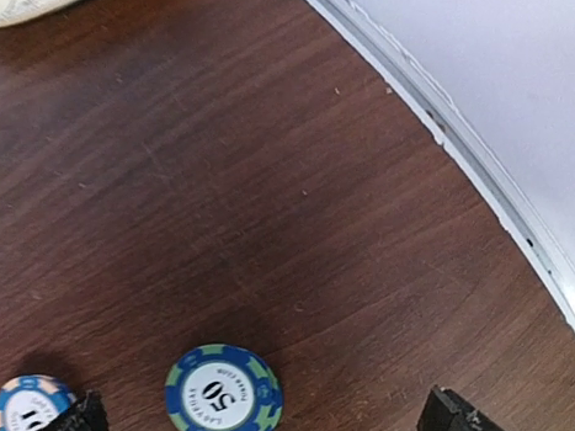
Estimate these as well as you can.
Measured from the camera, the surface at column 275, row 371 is 15.9 centimetres away.
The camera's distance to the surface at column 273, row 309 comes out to 16.7 centimetres.
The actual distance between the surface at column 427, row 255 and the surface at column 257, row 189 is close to 8.0 centimetres.
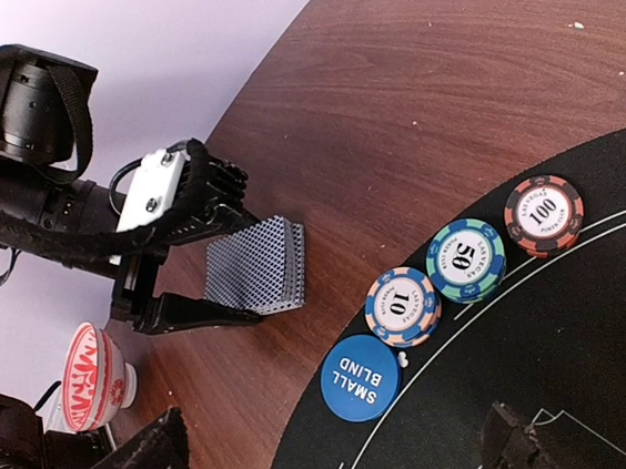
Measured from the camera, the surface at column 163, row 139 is 44.0 centimetres away.
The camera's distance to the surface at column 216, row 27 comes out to 42.0 centimetres.
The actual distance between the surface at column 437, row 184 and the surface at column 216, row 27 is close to 36.9 centimetres.
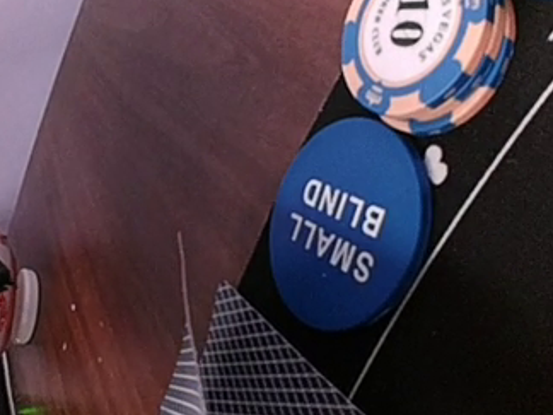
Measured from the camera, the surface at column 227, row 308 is 15.7 centimetres away.
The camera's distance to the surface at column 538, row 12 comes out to 9.8 centimetres.
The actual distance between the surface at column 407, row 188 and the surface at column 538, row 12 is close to 4.3 centimetres.
